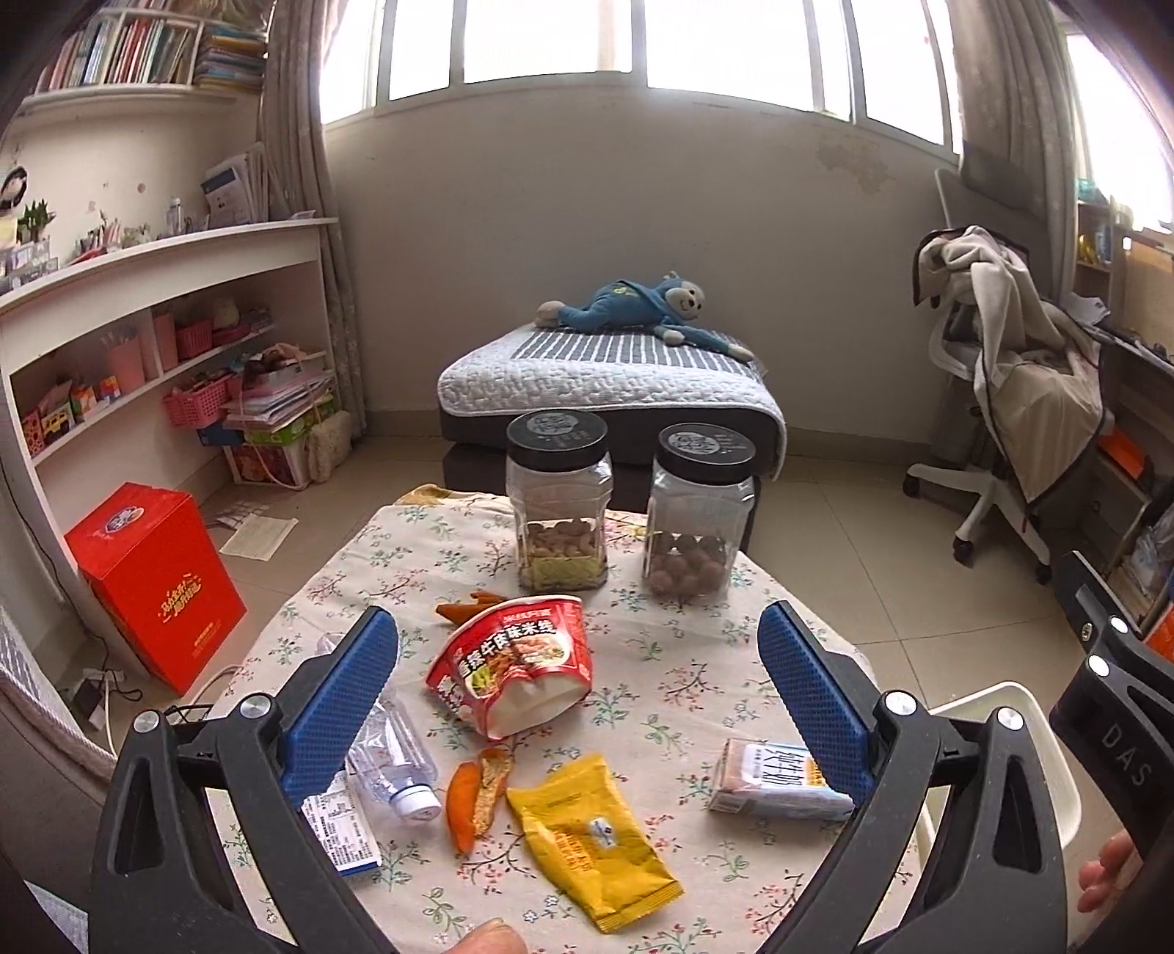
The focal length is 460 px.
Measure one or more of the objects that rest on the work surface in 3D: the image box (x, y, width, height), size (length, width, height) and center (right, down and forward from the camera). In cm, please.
1. red paper cup: [426, 595, 167, 146], [13.4, 9.0, 6.4], [-5.4, 15.0, 32.8] cm

